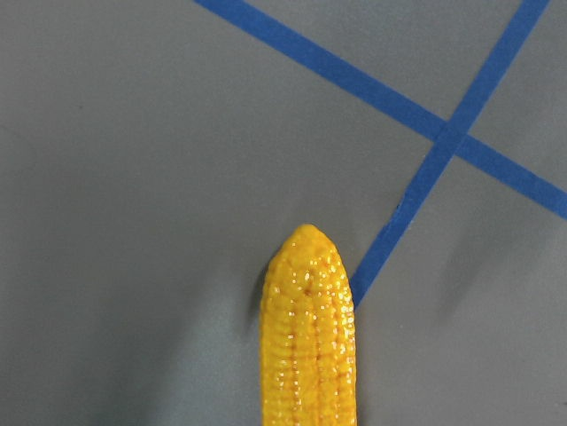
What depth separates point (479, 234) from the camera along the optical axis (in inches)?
7.12

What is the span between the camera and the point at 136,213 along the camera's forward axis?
0.178 meters

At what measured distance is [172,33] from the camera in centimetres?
16.4

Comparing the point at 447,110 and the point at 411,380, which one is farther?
the point at 411,380

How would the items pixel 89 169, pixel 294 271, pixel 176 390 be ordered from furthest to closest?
pixel 176 390
pixel 89 169
pixel 294 271

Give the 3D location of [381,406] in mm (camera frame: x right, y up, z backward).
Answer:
(47, -94, -197)

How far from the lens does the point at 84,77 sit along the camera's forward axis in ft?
0.548

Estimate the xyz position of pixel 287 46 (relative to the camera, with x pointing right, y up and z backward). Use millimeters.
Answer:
(2, 67, -165)

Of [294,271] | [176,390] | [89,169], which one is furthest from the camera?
[176,390]

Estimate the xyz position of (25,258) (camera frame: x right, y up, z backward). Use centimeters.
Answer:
(-11.5, -2.1, -18.2)

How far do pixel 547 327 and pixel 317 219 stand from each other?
12.0 cm

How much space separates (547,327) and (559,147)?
0.083 m

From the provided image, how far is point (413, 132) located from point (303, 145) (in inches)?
1.83

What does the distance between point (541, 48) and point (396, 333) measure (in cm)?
13.6

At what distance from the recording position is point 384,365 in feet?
0.632

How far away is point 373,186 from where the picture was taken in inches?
6.95

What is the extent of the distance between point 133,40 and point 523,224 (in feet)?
0.600

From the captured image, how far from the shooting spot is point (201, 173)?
0.175m

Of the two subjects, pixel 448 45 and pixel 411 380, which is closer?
pixel 448 45

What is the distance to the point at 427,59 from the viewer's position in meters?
0.167

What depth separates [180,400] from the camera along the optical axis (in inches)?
7.70

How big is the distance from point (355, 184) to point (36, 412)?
0.612 ft

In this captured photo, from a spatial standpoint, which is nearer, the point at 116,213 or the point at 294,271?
the point at 294,271
